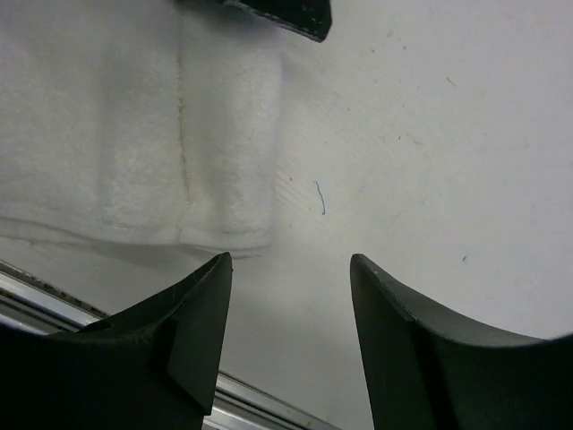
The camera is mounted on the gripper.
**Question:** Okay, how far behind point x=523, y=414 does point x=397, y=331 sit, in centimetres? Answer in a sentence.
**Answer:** It's 4.0 cm deeper.

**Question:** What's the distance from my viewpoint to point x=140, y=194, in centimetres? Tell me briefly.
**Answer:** 19.1 cm, roughly.

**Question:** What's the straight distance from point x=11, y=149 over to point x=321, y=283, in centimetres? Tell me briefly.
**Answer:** approx 19.8 cm

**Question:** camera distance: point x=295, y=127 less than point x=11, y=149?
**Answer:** No.

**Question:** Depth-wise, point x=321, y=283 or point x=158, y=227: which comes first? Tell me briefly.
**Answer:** Going with point x=158, y=227.

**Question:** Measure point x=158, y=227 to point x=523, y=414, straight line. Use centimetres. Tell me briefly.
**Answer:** About 19.0 cm apart.

